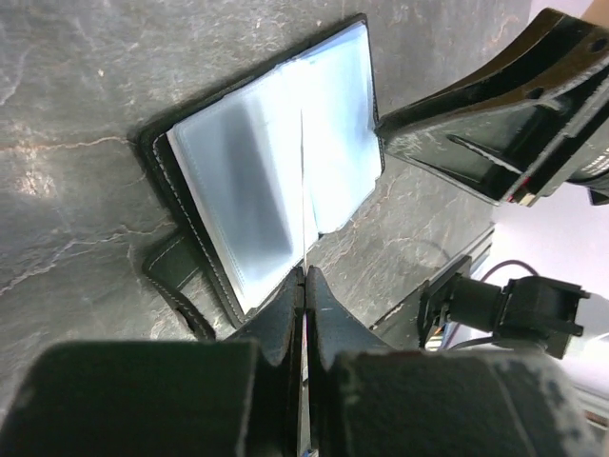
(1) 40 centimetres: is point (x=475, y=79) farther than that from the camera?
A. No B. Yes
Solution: A
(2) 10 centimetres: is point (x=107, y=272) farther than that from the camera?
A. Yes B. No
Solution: A
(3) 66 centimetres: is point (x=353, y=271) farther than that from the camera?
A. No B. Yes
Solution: A
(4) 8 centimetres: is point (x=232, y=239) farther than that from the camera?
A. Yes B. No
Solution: A
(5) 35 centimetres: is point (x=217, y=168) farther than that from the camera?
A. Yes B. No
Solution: B
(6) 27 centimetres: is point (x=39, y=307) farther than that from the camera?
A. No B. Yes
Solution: A
